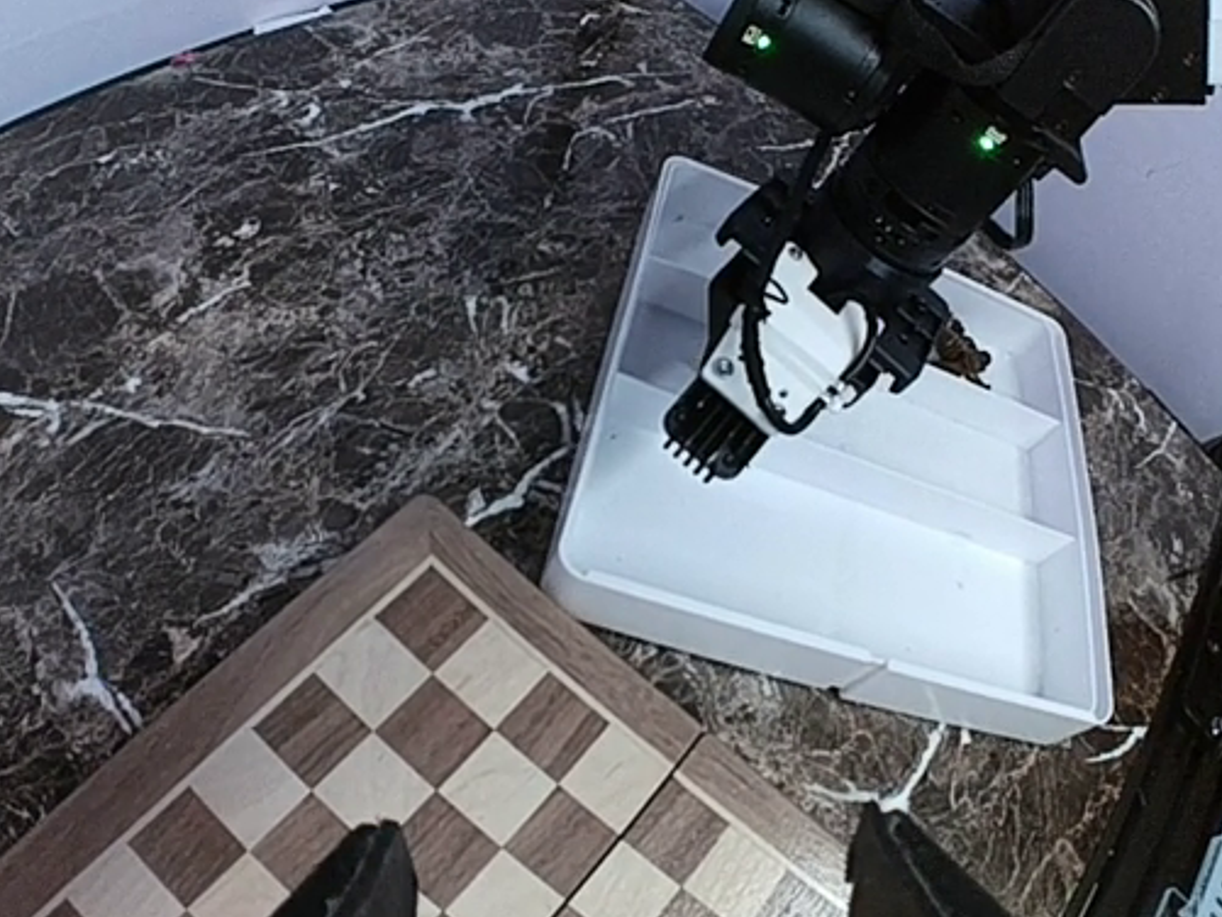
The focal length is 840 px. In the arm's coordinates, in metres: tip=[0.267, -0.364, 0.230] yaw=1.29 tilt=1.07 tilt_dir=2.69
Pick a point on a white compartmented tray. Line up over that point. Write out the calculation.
White compartmented tray: at (903, 554)
Going straight down, the gripper lands at: (452, 913)
Offset right in the image ≈ 0.209 m
Offset up in the image ≈ 0.168 m
Image right, in the arm's axes = (cos(yaw), sin(yaw)) = (cos(1.29), sin(1.29)) = (0.277, 0.961)
Image up, in the arm's axes = (-sin(yaw), cos(yaw)) = (-0.961, 0.277)
Move = offset right × image right + offset up × image up = 0.209 × (0.277, 0.961) + 0.168 × (-0.961, 0.277) = (-0.104, 0.247) m
Goal = tip + move = (0.267, -0.364) + (-0.104, 0.247) = (0.163, -0.117) m
Length of the move = √((-0.104)² + 0.247²) = 0.268 m
Already lined up (within 0.02 m)? 0.268 ≥ 0.02, so no
